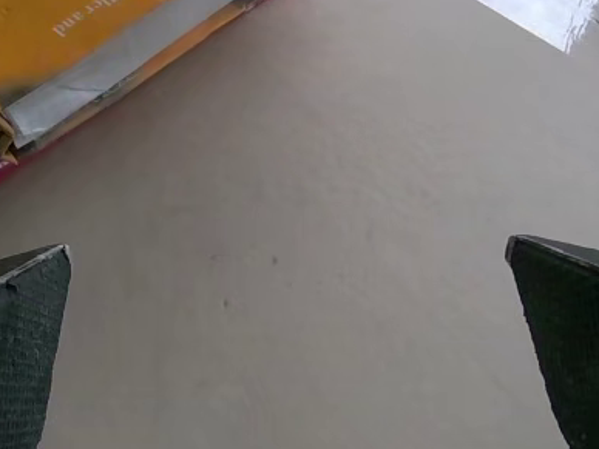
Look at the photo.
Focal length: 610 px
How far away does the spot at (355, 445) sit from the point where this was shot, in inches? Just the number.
6
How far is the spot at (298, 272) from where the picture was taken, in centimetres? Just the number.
18
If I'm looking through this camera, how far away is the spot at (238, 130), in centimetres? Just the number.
20
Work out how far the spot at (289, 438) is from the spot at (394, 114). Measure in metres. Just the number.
0.12
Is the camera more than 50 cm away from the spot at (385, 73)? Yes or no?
no
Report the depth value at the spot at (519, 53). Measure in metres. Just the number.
0.25
